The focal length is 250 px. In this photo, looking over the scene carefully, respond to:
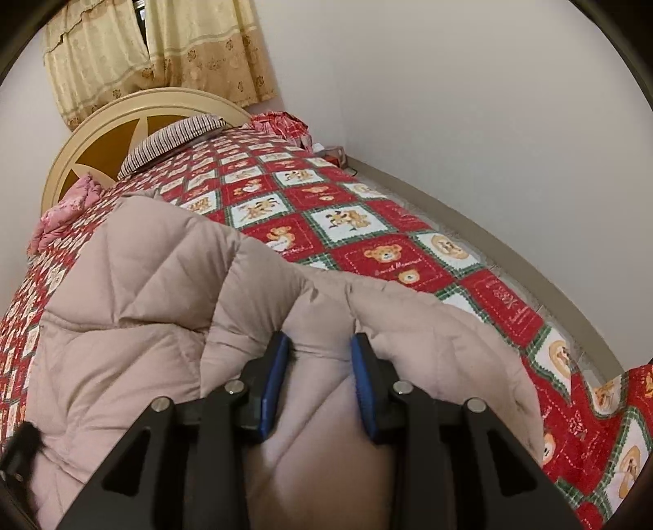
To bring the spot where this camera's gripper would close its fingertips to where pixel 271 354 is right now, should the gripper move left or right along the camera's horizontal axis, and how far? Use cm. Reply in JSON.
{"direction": "left", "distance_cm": 1.9}

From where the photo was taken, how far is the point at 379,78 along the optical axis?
1.043m

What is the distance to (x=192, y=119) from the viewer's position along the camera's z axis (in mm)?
1021

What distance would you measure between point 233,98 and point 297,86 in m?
0.469

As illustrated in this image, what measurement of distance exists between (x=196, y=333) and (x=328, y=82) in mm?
1975

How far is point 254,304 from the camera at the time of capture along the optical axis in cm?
11.6

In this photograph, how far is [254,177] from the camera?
453mm

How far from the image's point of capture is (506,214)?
2.643 feet

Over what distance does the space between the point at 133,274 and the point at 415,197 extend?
148.5cm

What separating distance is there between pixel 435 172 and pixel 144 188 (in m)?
1.306

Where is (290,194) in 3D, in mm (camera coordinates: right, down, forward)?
(-45, -131, 375)

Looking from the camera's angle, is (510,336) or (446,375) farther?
(510,336)

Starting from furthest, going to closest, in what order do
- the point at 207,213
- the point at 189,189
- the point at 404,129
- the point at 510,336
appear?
the point at 404,129
the point at 189,189
the point at 207,213
the point at 510,336

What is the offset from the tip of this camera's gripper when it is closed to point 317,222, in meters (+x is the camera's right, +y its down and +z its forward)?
(-0.004, -0.105, 0.173)

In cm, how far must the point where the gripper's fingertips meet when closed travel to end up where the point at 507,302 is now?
19.2

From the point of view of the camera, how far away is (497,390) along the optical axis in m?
0.084

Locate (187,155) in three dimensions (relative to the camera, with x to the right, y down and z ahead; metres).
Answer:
(-0.586, -0.541, 0.900)

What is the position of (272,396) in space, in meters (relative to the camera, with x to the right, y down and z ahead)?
(-0.015, 0.038, 0.073)

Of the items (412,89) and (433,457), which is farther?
(412,89)

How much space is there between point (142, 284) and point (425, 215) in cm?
144.4

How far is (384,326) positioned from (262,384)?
2.79 inches

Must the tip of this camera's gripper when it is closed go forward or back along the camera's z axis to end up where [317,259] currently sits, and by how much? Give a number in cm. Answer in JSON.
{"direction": "forward", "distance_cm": 11.5}

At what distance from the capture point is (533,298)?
30.42 inches

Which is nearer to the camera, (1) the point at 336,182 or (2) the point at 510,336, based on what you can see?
(2) the point at 510,336

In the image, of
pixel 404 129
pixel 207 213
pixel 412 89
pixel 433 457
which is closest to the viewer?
pixel 433 457

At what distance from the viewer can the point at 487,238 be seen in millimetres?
960

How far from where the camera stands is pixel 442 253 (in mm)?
257
